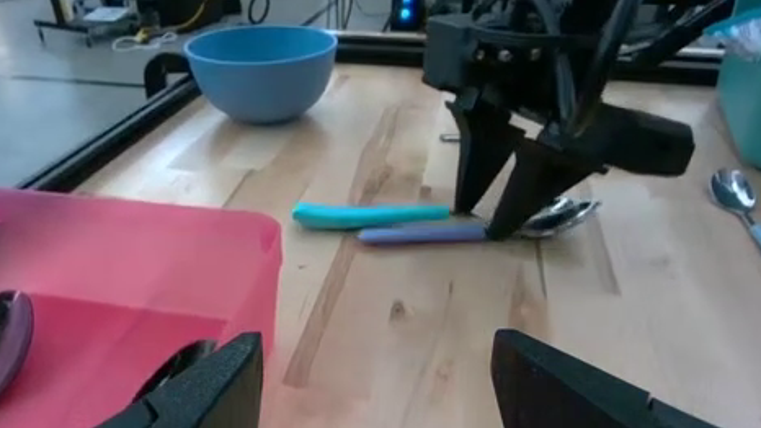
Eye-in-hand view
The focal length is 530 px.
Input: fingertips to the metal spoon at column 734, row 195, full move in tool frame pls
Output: 29.0 cm to the right; 3.2 cm down; 28.7 cm forward.
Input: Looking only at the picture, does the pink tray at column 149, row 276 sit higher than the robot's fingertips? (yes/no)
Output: Yes.
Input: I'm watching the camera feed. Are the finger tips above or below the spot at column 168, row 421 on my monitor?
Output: Above.
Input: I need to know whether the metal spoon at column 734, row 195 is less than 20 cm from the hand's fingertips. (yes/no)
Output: No.
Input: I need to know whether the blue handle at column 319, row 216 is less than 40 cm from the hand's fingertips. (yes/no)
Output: Yes.
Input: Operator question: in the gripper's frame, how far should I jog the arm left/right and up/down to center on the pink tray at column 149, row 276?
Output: 11.1 cm to the left; 5.4 cm down.
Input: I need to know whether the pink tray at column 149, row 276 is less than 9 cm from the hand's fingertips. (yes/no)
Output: No.
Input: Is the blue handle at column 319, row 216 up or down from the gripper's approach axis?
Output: Down.
